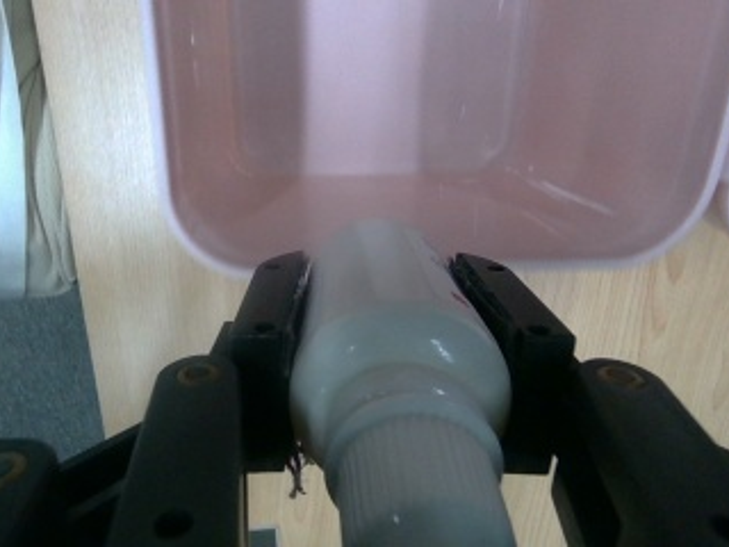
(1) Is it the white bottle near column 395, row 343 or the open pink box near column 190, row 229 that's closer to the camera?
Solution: the white bottle
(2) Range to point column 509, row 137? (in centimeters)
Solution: 26.1 cm
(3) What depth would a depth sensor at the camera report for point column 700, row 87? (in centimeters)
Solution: 15.6 cm
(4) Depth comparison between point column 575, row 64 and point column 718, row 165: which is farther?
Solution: point column 575, row 64
